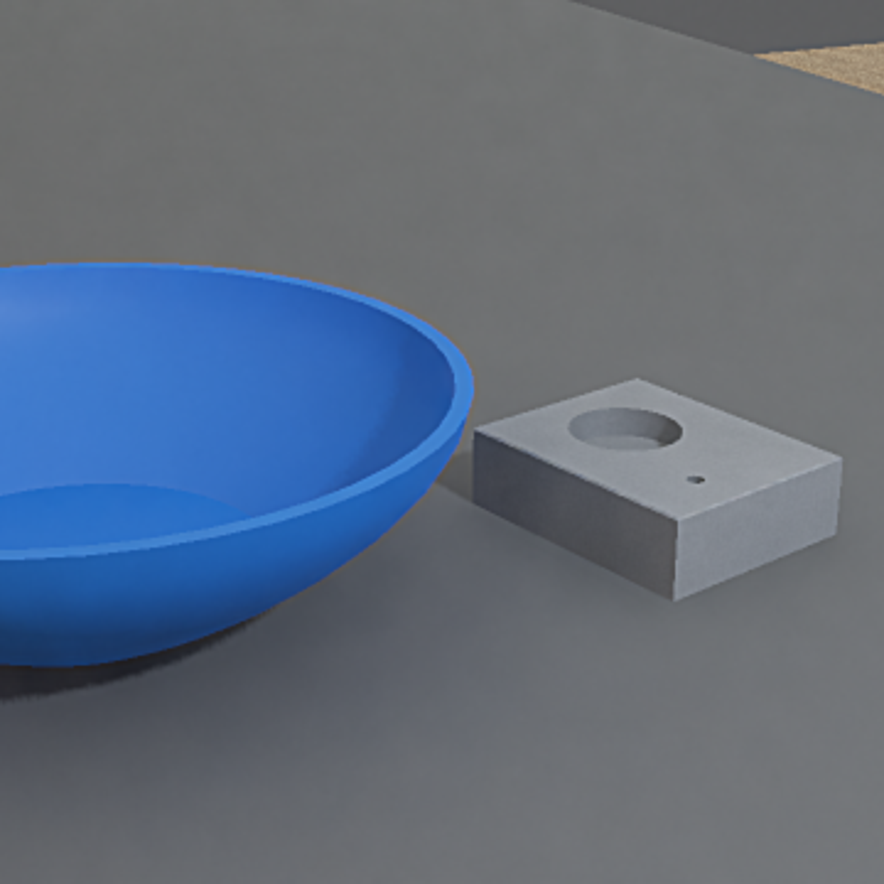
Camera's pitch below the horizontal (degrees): 22
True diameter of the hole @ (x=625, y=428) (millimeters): 27
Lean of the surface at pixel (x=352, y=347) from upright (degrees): 29
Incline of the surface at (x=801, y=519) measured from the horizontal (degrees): 90
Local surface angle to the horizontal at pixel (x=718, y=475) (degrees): 0
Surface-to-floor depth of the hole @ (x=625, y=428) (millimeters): 7
